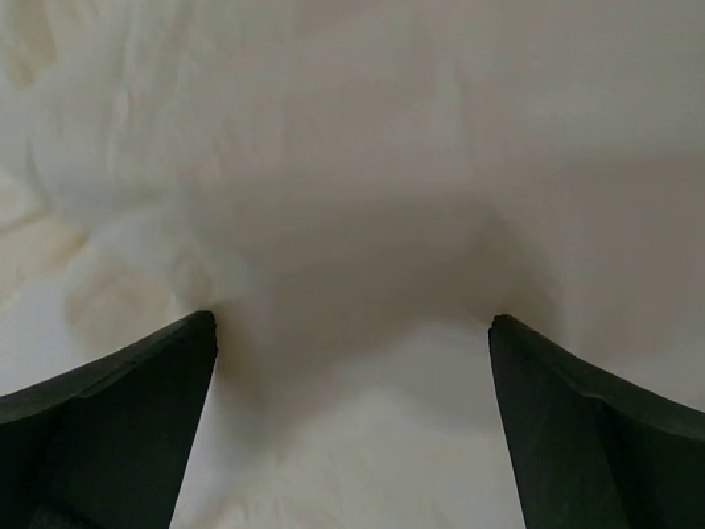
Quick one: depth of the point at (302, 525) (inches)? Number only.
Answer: 6.8
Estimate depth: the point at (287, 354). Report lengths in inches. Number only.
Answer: 6.3
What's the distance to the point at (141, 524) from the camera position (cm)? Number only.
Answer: 10.5
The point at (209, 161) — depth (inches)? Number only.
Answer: 5.7
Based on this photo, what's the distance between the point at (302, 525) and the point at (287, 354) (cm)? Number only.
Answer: 6.0
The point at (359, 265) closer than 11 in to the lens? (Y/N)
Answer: Y
